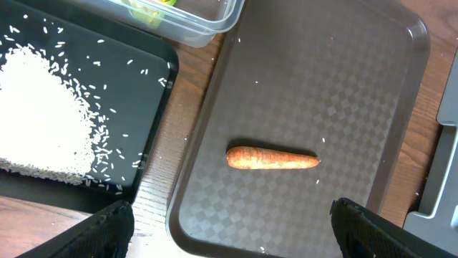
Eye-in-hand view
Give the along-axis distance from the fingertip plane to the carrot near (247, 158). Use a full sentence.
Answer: Projected onto the approach axis, the distance from the fingertips to the carrot near (247, 158) comes to 16.8 centimetres.
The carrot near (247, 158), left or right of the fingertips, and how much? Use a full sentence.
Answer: Measured sideways from the fingers, the position of the carrot near (247, 158) is 2.0 centimetres right.
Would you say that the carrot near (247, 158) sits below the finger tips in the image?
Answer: No.
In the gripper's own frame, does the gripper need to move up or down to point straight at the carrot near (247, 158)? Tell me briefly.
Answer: Move down.
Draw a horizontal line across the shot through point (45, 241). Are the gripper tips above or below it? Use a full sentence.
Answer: The gripper tips appear above point (45, 241) in the shot.
